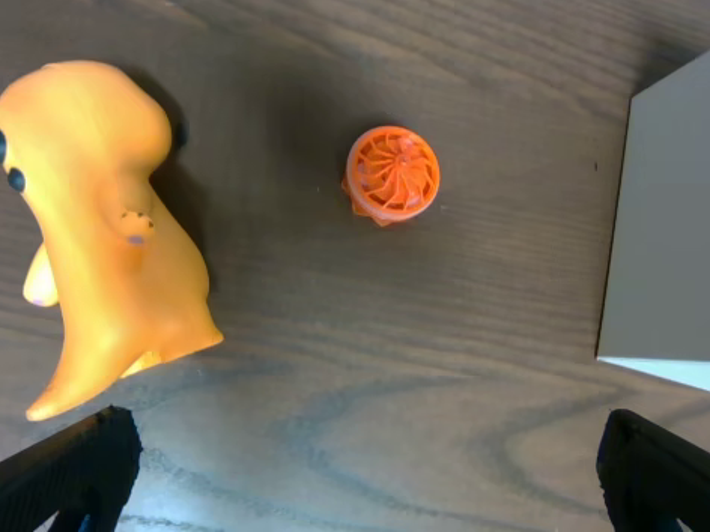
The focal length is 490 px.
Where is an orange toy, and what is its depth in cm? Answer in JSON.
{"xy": [78, 136], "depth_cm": 19.3}
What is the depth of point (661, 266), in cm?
26.2
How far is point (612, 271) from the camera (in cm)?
30.5
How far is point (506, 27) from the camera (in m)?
0.325
